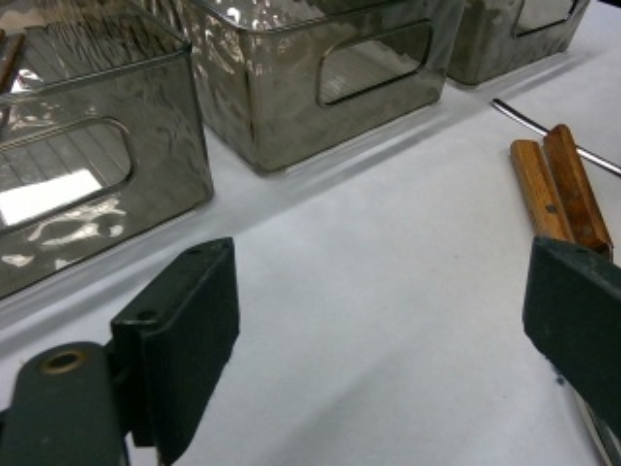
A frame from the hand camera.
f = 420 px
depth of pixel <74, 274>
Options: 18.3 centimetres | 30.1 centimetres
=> 18.3 centimetres
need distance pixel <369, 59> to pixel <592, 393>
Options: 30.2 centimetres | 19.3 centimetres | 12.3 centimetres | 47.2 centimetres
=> 30.2 centimetres
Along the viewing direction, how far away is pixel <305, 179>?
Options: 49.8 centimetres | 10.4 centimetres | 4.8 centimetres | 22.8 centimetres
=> 22.8 centimetres
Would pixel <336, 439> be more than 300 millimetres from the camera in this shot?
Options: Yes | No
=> No
